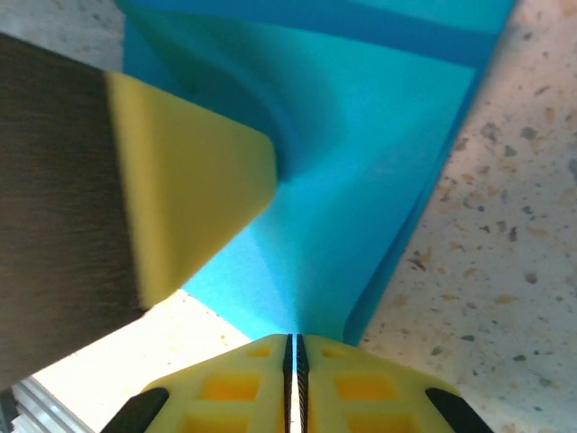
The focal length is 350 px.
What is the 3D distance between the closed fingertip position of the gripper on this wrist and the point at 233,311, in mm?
28

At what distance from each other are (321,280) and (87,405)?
19.2 centimetres

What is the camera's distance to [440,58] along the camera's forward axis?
0.205 ft

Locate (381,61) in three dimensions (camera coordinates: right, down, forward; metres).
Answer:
(0.018, -0.030, 0.068)

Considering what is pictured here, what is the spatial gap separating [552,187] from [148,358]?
154 mm

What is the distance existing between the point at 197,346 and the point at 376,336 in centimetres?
7.1

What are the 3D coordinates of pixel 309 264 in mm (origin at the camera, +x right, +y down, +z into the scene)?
(5, 11, 91)

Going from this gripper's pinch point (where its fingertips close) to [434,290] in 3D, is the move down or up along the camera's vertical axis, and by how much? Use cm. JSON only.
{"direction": "up", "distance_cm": 1.9}

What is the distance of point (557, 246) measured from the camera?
64 mm

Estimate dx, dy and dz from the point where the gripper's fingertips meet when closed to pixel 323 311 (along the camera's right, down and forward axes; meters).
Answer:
(0.007, -0.010, 0.001)

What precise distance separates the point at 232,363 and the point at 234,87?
0.208 ft

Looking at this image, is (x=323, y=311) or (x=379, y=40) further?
(x=323, y=311)

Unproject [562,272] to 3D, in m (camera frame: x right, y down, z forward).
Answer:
(0.050, 0.010, 0.064)

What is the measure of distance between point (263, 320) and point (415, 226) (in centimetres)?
5.5

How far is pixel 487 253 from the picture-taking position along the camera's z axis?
0.229 feet

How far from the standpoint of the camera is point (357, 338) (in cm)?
9.2

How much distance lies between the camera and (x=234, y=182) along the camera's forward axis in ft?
0.223

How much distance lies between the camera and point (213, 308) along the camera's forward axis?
0.386ft

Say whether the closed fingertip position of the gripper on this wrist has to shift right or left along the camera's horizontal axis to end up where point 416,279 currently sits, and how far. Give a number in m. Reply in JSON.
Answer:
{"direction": "right", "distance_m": 0.027}

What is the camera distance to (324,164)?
3.15 inches

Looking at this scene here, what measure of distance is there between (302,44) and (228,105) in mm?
25

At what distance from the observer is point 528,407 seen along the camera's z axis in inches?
2.94

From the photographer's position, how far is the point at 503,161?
64 mm

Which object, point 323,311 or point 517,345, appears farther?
point 323,311
